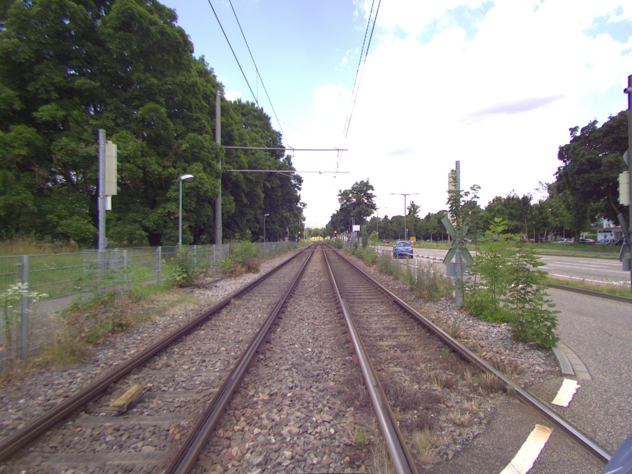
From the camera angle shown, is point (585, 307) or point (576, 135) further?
point (576, 135)

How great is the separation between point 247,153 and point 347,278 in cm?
2473

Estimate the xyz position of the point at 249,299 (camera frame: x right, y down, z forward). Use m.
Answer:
(-1.86, 1.69, 11.24)

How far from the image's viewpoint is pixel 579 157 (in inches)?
1431

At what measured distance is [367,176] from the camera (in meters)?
74.6

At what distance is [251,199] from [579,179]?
3250cm

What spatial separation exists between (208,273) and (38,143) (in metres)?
10.9

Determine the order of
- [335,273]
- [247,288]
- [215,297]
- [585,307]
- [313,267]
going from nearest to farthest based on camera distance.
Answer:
[585,307] < [215,297] < [247,288] < [335,273] < [313,267]

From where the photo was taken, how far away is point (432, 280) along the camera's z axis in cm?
1067

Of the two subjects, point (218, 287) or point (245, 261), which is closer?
point (218, 287)

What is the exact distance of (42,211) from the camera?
757 inches

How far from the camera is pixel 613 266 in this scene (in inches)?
759

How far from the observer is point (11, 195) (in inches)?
730

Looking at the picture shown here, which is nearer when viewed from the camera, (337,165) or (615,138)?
(337,165)

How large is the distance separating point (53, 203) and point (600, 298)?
2242 centimetres

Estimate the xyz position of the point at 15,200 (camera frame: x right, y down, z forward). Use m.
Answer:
(-13.36, -1.58, 18.14)

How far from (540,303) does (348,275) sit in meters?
9.89

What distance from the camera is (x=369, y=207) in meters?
72.0

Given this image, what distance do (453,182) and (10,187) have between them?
64.6 ft

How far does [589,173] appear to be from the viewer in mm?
35858

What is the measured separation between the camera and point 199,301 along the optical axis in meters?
10.0

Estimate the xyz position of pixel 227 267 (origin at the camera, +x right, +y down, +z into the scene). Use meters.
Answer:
(-3.83, 1.28, 17.34)

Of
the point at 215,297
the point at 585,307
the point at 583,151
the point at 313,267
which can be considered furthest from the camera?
the point at 583,151
